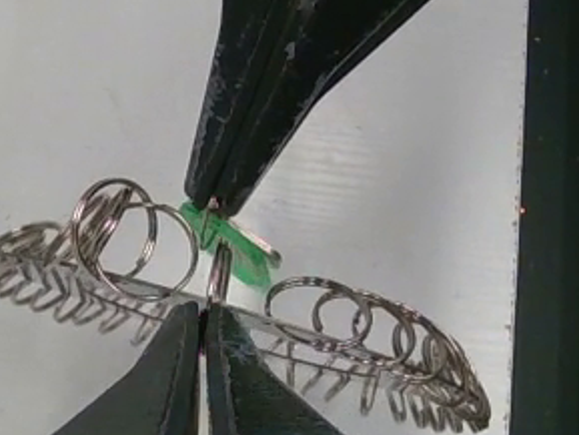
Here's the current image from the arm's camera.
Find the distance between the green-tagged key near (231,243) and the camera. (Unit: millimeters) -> 158 mm
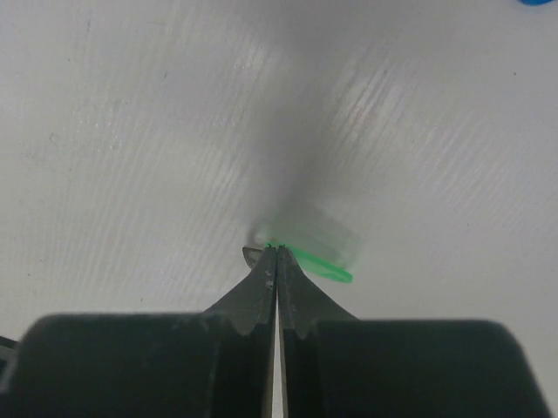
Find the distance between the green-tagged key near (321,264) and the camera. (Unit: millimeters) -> 175 mm
